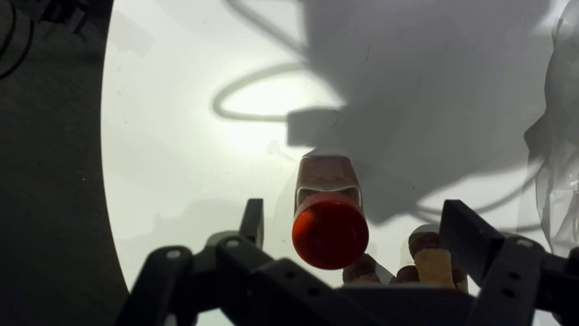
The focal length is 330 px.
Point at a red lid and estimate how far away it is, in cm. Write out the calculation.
Pixel: (330, 227)
Endpoints: (330, 192), (330, 269)
Size in pixels = 269 - 192 = 77 px
Actual size ≈ 4.5 cm
Depth = focal length × actual size / size in pixels = 330 × 4.5 / 77 = 19.3 cm
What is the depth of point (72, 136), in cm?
112.0
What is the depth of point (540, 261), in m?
0.106
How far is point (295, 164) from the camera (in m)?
0.289
